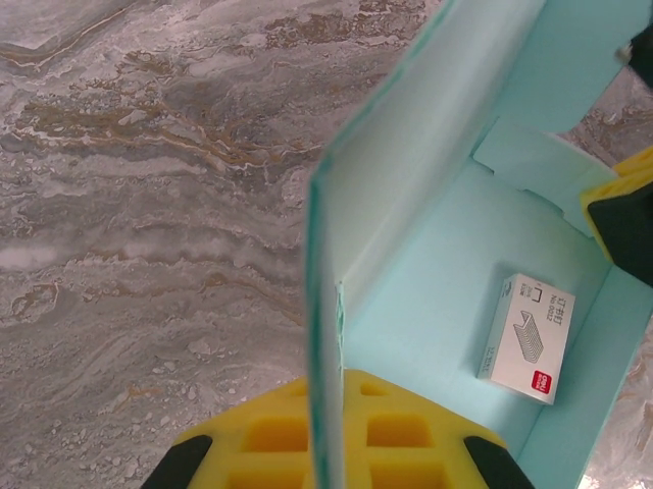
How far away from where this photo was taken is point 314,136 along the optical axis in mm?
241

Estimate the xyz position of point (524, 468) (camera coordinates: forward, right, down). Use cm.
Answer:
(17.6, 8.6, 9.9)

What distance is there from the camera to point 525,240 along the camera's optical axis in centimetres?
21.4

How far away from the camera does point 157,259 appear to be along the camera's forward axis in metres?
0.207

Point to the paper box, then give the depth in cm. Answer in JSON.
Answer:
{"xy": [439, 256], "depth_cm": 20.9}

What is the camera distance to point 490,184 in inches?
8.82

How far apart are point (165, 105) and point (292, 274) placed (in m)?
0.132

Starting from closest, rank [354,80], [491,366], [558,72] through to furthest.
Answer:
[558,72]
[491,366]
[354,80]

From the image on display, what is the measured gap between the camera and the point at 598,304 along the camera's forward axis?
202 mm

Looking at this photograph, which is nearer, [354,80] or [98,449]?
[98,449]

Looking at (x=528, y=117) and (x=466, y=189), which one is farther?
(x=466, y=189)

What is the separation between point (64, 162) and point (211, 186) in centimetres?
8.4

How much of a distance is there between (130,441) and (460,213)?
19.6cm

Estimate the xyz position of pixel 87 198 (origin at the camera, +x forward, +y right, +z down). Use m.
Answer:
(0.216, -0.133, -0.026)

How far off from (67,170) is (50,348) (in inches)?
3.85

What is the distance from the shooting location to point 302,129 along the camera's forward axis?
0.242 m

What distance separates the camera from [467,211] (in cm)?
21.8

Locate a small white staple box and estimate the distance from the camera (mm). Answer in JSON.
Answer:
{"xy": [525, 339], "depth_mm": 186}

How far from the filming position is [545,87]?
0.558ft
